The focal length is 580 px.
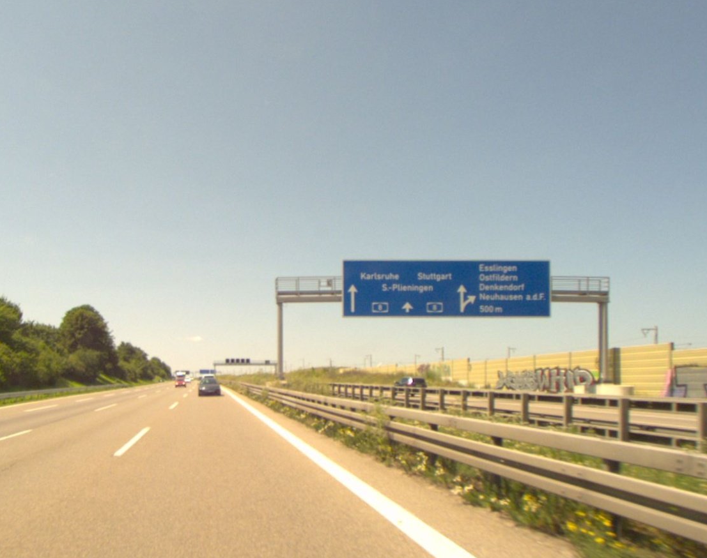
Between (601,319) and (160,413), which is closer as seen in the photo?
(160,413)

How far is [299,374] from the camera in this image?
3197 centimetres

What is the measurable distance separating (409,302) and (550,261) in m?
10.1

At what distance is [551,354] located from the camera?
177 feet

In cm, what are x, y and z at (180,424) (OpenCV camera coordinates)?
(-587, 488, 1866)

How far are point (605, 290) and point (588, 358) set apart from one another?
5982 mm

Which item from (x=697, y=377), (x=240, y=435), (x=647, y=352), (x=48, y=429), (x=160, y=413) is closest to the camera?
(x=240, y=435)

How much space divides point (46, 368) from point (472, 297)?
4194cm

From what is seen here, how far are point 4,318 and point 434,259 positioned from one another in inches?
1572

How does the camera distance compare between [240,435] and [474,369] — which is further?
[474,369]

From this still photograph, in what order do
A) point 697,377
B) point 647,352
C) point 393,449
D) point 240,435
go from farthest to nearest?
point 647,352
point 697,377
point 240,435
point 393,449

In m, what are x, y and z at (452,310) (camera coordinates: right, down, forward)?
(6.18, 2.41, 43.01)

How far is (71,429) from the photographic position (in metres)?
17.0

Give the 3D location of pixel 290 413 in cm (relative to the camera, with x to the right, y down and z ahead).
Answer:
(-229, 476, 2046)

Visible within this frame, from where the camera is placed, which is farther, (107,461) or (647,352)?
(647,352)

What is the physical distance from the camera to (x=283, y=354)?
39.9 metres

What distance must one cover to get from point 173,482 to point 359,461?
367 centimetres

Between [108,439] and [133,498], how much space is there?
7.97m

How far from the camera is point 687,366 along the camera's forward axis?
40444 millimetres

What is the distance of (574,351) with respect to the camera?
50988 millimetres

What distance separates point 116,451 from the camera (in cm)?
1190

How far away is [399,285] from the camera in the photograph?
4244 cm

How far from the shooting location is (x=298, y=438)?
14.5 m
